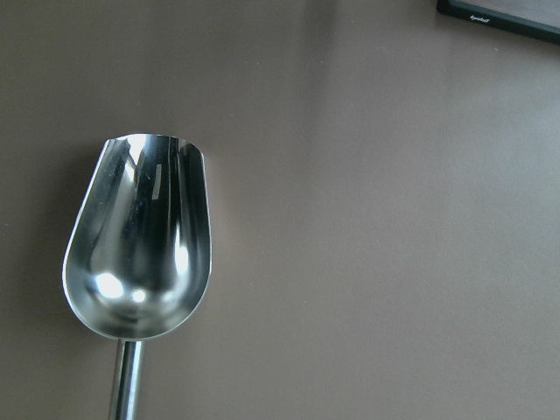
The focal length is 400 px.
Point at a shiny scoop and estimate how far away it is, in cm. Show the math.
Pixel: (143, 250)
Endpoints: (65, 253), (201, 297)
Span in pixels = √((201 - 65)² + (297 - 253)²) = 143 px
True span ≈ 9.4 cm
Depth = focal length · true span / span in pixels = 400 · 9.4 / 143 = 26.3 cm
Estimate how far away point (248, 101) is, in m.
0.315
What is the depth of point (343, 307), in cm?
32.9
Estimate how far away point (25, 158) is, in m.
0.301
